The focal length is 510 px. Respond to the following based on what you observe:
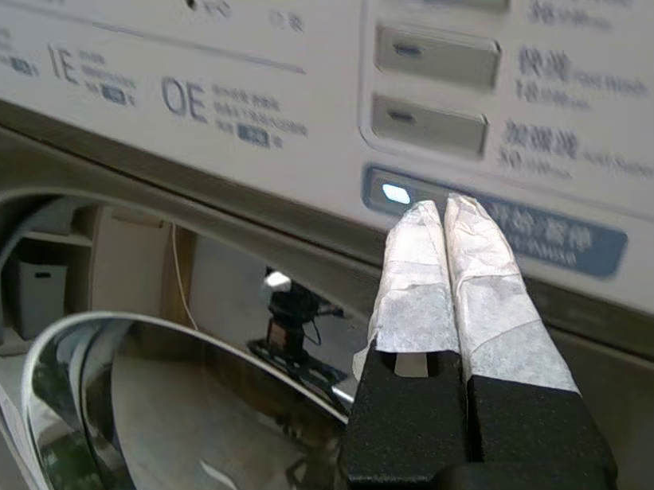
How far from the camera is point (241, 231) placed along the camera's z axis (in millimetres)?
178

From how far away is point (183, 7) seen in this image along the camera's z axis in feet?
0.51

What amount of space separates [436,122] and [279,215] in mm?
61

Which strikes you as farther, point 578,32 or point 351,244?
point 351,244

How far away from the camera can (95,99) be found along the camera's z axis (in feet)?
0.63

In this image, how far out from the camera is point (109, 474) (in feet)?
1.76

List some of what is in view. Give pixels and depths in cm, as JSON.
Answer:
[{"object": "blue button strip", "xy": [566, 239], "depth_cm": 12.0}]

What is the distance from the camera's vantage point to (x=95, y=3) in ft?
0.56

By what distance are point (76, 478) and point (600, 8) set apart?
22.77 inches

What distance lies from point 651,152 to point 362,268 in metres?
0.09

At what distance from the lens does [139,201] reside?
0.20 metres

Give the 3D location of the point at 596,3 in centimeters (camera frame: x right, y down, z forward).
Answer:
(6.2, -5.6, 11.1)

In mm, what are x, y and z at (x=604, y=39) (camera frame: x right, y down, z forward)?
(65, -49, 113)

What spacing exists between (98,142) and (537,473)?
0.607 ft

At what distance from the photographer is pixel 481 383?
8.2 centimetres

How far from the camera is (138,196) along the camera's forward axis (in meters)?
0.20

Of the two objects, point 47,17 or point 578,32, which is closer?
point 578,32

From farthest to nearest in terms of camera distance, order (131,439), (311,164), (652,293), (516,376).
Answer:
1. (131,439)
2. (311,164)
3. (652,293)
4. (516,376)
